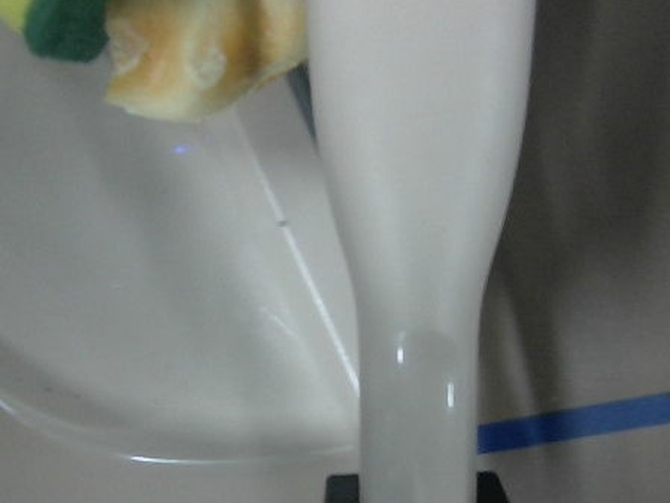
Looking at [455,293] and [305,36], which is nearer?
[455,293]

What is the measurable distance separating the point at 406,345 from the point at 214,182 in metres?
0.090

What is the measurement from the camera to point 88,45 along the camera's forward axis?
16.5 cm

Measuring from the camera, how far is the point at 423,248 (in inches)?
4.80

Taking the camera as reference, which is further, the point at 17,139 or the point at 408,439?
the point at 17,139

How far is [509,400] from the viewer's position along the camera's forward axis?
19.8 centimetres

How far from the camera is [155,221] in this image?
0.201 m

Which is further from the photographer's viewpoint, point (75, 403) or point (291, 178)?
point (75, 403)

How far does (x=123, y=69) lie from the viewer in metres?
0.151

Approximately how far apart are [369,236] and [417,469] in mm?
43

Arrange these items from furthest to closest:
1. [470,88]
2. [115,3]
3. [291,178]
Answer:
[291,178], [115,3], [470,88]

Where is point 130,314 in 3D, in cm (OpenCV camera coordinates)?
(-6.2, 1.9, 21.4)

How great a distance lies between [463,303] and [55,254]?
0.139 meters

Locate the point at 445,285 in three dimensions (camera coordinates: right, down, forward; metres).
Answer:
(0.020, 0.006, 0.124)

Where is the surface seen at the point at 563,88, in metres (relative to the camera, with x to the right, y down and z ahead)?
(0.055, -0.039, 0.167)

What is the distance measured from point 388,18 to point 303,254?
9.2cm

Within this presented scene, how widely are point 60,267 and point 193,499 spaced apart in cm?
8.2

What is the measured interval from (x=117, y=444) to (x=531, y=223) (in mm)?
146

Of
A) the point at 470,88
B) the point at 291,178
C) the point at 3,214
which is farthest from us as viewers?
the point at 3,214

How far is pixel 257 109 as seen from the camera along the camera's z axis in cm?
18.4

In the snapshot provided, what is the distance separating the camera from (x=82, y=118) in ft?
0.643

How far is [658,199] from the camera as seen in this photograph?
17.0 centimetres

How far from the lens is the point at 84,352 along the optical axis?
22.3cm
